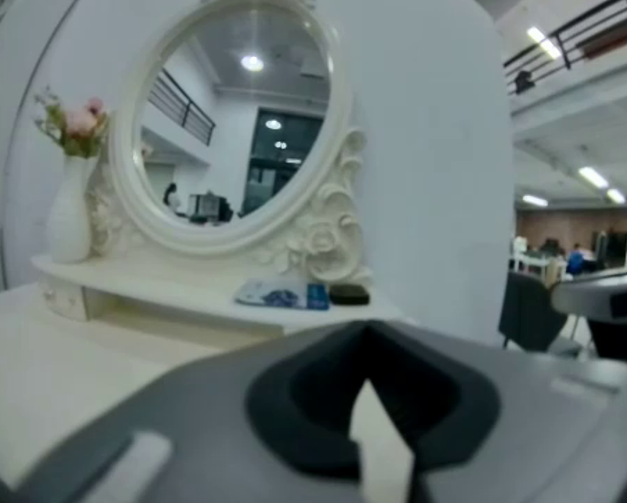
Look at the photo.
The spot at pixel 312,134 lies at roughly 413 mm from the camera.
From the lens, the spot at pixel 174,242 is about 390 mm away.
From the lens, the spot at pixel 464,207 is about 481 mm away.
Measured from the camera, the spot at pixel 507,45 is 1595 mm away.
